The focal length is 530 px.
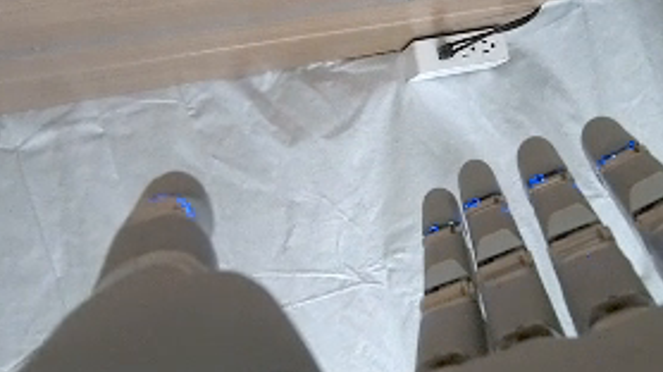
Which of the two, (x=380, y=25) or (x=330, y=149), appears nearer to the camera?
(x=380, y=25)

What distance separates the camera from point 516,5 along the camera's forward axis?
654 mm

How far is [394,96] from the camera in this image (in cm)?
79.8

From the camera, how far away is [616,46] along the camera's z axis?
820mm

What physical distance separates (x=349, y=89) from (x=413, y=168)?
0.14 m

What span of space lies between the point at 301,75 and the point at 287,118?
0.06m

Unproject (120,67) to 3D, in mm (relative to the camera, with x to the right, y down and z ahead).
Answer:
(-225, -117, 610)

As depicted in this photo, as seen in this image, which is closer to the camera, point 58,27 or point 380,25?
point 58,27

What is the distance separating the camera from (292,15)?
0.53 meters

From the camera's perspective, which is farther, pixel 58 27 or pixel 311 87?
pixel 311 87

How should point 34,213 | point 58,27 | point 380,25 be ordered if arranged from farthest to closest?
point 34,213
point 380,25
point 58,27

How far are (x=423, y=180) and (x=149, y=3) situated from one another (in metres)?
0.48

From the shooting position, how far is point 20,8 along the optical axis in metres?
0.40

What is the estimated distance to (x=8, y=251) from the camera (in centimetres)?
75.2

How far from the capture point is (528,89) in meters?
0.81

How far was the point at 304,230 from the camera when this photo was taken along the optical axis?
784 mm

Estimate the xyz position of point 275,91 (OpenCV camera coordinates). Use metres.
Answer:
(-0.076, -0.124, 0.785)

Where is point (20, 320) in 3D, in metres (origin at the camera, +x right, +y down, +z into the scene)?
(-0.411, 0.168, 0.753)

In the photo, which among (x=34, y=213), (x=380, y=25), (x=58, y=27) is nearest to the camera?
(x=58, y=27)

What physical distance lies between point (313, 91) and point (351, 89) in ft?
0.19

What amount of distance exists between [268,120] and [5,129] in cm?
33.8

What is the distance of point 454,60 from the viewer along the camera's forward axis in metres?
0.76

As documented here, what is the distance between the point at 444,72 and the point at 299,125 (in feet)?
0.74
